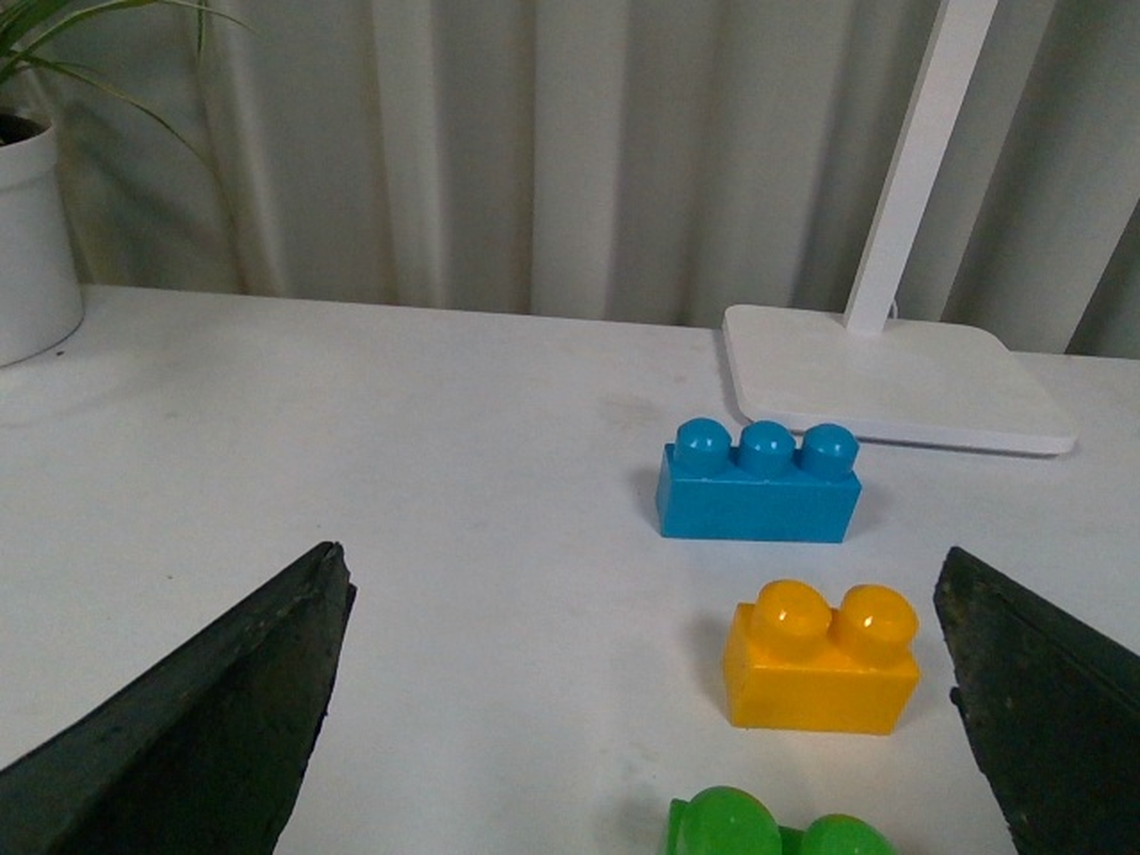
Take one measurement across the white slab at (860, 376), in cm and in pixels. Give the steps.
Actual size ≈ 21.9 cm
Edge pixels: (730, 364), (1048, 395)
Size in the image = √((1048 - 730)² + (395 - 364)²) = 320 px
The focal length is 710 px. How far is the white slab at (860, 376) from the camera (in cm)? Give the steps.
Depth = focal length · actual size / size in the image = 710 · 21.9 / 320 = 48.6 cm
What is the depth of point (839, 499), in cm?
35.2
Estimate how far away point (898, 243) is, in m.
0.507
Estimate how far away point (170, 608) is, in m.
0.313
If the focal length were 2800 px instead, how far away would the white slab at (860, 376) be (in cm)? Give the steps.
Depth = focal length · actual size / size in the image = 2800 · 21.9 / 320 = 191.6 cm
